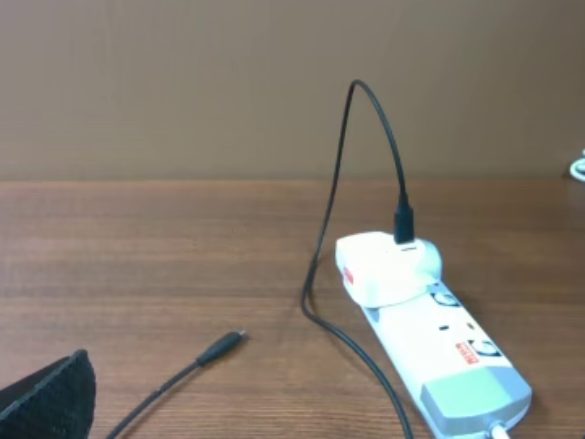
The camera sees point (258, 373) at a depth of 0.36 metres.
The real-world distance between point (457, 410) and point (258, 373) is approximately 0.13 metres.
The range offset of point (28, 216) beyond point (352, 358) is 0.21 metres.
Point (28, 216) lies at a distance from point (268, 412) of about 0.38 metres.
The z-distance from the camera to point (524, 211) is 0.54 metres.
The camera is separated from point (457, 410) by 0.29 metres.
